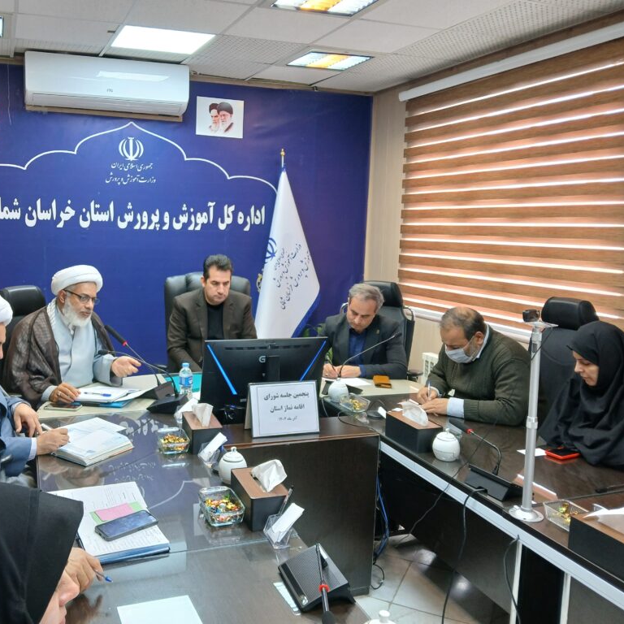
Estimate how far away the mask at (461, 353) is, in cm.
305.0
